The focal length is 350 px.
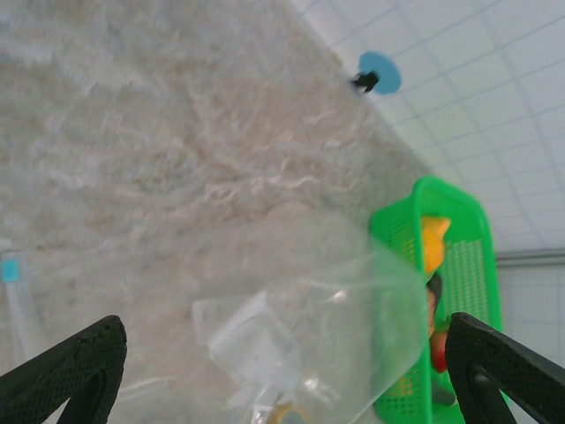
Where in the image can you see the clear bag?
[309, 327]

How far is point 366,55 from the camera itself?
55.6 cm

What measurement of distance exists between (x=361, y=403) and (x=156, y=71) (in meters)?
0.470

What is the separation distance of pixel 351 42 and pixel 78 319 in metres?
0.525

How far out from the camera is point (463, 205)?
0.563 meters

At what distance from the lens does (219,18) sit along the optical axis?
1.320 ft

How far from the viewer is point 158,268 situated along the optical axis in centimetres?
31.0

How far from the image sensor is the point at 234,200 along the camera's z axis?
1.235 feet

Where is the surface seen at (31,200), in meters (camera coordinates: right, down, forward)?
(-0.187, -0.010, 0.255)

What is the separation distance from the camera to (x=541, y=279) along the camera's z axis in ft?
2.708

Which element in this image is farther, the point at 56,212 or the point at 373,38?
the point at 373,38

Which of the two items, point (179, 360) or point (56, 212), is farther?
point (179, 360)

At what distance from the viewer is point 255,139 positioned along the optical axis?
0.410 metres

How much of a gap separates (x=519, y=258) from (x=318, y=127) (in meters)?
0.702

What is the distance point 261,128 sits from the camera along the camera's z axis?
1.374ft

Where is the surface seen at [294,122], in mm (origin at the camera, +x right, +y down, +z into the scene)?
(17, -121, 459)

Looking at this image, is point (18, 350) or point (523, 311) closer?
point (18, 350)

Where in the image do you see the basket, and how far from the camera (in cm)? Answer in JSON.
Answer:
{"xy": [393, 239], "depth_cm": 48.5}

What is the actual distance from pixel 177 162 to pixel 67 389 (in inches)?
11.29
